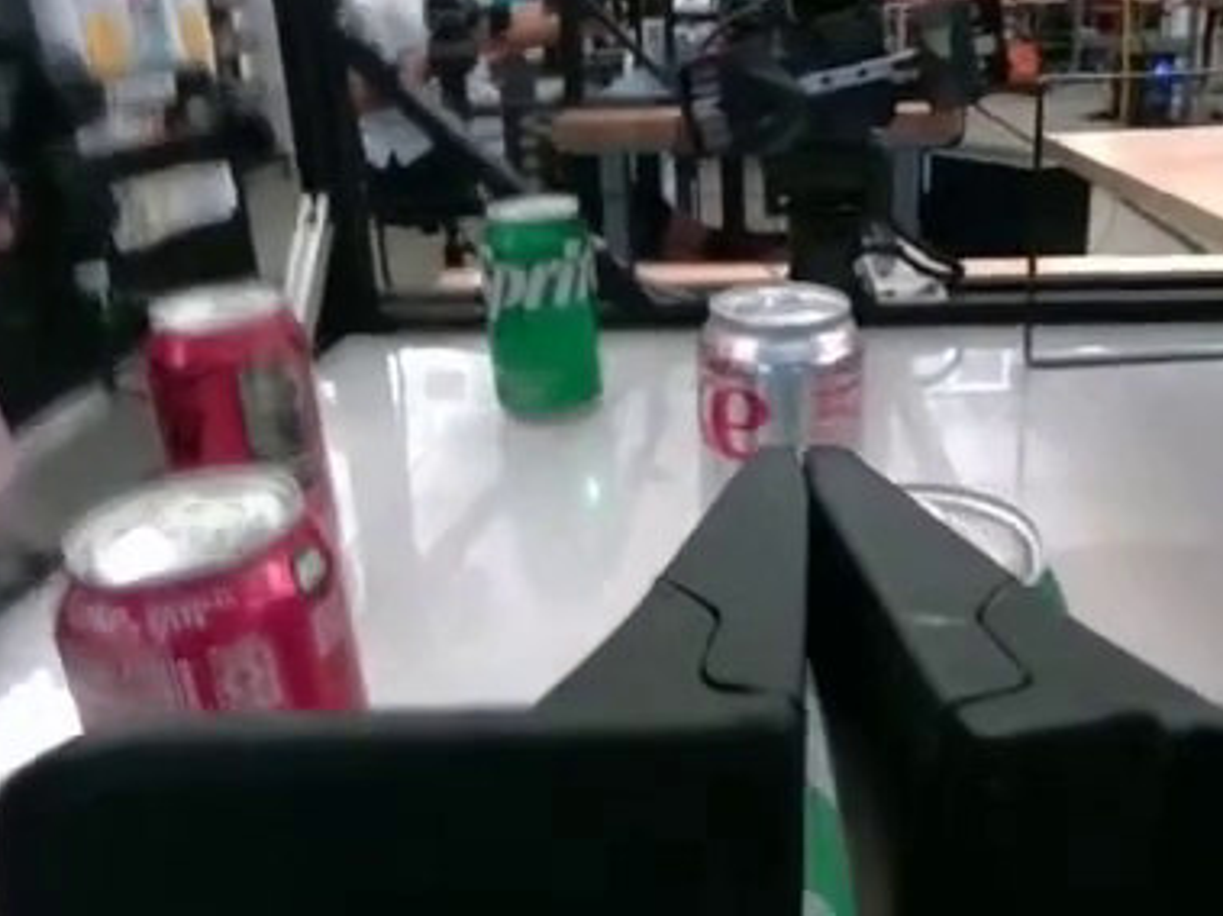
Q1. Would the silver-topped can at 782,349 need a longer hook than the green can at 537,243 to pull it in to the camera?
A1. no

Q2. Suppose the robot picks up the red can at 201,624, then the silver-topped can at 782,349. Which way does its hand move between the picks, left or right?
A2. right

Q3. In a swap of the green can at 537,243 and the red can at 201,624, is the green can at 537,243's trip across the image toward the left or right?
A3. left

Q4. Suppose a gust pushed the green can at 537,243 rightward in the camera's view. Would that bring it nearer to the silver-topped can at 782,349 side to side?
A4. yes

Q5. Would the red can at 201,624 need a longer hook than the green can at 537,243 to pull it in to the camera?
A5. no

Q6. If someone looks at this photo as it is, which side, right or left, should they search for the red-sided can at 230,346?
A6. left

